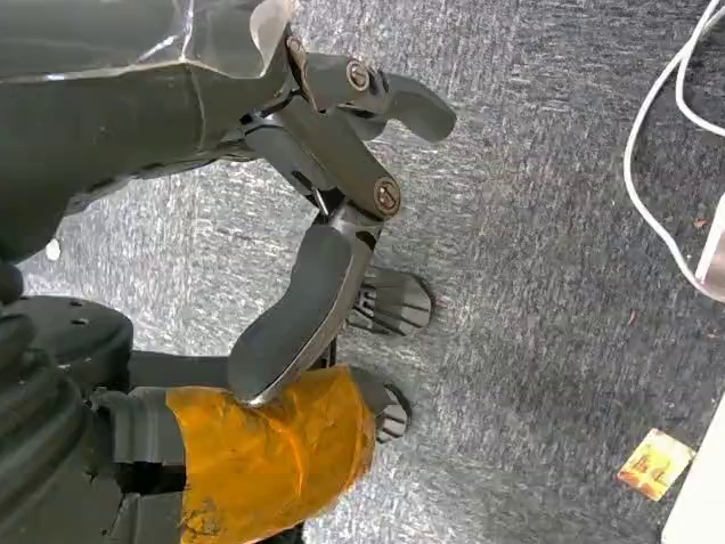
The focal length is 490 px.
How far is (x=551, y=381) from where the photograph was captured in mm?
642

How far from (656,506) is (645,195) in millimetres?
394

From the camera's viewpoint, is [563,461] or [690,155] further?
[563,461]

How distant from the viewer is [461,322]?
685 mm

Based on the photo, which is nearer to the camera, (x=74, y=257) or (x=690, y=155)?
(x=690, y=155)

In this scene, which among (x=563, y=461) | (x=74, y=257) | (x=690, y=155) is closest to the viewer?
(x=690, y=155)

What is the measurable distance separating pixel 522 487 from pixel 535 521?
5.2cm

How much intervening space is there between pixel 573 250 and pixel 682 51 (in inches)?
9.67

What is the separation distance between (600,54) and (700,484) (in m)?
0.516

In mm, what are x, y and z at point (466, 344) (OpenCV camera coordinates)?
(147, 103, 686)

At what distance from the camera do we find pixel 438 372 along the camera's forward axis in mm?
710

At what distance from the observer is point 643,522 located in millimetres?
614

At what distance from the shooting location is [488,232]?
652 millimetres

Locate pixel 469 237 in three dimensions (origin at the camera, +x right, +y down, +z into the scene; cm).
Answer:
(14.6, -4.7, 66.4)

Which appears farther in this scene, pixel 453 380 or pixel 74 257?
pixel 74 257

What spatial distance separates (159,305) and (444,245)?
581mm

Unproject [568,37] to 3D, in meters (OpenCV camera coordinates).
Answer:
(0.248, -0.283, 0.581)

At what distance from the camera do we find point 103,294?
1.017 m

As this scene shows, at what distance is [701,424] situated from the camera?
0.570 metres

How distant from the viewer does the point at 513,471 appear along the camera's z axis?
0.681 m

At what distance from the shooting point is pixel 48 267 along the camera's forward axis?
1087 millimetres

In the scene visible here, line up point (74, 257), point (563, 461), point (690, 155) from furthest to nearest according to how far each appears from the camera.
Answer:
1. point (74, 257)
2. point (563, 461)
3. point (690, 155)

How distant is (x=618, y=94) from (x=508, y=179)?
6.18 inches
